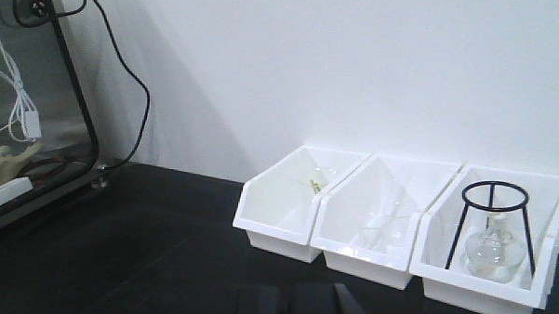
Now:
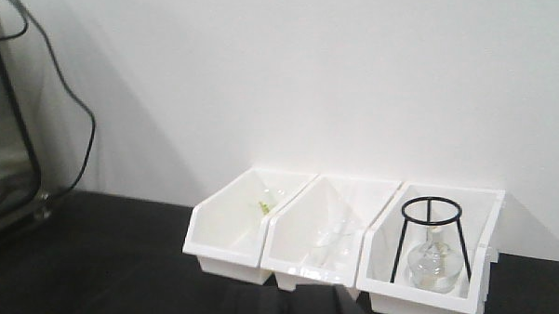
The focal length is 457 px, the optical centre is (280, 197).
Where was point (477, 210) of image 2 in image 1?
[544, 197]
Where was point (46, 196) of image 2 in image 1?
[102, 167]
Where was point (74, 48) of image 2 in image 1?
[132, 22]
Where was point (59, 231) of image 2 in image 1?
[115, 202]
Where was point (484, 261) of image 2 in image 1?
[551, 252]
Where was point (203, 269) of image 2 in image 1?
[252, 244]
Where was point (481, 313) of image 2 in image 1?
[543, 306]
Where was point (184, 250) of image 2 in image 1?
[234, 225]
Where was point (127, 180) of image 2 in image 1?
[180, 154]
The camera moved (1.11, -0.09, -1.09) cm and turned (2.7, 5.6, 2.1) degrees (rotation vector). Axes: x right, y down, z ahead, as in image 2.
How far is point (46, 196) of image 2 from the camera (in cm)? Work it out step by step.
Match in image 1: (102, 167)
Lens distortion: small
Without the rotation = (102, 167) rotated by (-2.7, -5.6, -2.1) degrees = (48, 195)
Shift in x = 48 - 46 = 2 px, too small to triangulate
Depth ≈ 112.5 cm
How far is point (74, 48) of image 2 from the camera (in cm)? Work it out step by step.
Match in image 1: (132, 22)
Lens distortion: small
Without the rotation = (132, 22) rotated by (-2.7, -5.6, -2.1) degrees = (78, 47)
Shift in x = 78 - 74 = 4 px, too small to triangulate
Depth ≈ 105.8 cm
